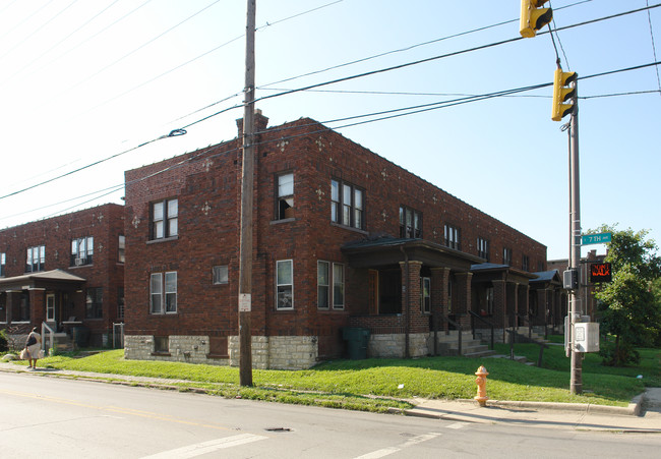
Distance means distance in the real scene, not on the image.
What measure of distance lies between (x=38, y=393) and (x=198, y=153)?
34.4ft

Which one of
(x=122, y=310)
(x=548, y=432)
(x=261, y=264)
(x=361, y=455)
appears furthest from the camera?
(x=122, y=310)

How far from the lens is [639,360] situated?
76.7 ft

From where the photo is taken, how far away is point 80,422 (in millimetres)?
10320

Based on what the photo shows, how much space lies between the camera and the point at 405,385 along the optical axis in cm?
1398

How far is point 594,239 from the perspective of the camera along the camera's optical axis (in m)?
12.3

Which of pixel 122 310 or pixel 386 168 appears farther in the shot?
pixel 122 310

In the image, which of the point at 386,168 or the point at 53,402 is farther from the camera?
the point at 386,168

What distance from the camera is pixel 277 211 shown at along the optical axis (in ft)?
64.0

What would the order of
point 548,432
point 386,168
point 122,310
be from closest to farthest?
point 548,432
point 386,168
point 122,310

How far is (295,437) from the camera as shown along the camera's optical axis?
907 cm

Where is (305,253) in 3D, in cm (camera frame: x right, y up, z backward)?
(-81, -79, -1841)

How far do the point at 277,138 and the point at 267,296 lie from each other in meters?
5.36

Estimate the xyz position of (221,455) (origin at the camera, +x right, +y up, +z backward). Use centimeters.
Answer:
(-149, -308, -777)

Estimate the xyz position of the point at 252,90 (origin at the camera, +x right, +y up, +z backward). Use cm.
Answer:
(-212, 380, -1554)

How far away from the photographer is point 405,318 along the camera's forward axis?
1881 centimetres

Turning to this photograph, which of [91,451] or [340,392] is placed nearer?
[91,451]

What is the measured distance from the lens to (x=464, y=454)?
26.1ft

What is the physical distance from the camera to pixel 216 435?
917cm

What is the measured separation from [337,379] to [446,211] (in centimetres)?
1567

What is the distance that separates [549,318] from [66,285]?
32777mm

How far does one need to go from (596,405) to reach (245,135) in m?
10.6

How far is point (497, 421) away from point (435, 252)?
985 cm
